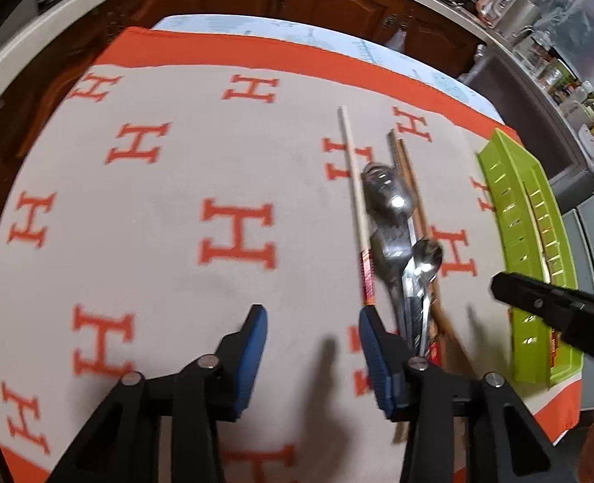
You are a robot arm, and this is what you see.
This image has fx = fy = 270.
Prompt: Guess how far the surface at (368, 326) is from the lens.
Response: Looks like 10.3cm.

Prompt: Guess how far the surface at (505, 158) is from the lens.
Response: Looks like 22.8cm.

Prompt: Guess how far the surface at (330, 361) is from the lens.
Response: Looks like 14.5cm.

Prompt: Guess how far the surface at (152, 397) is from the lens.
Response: Looks like 6.3cm.

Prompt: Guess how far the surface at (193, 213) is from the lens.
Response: Looks like 16.2cm.

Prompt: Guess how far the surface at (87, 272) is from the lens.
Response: Looks like 12.9cm.

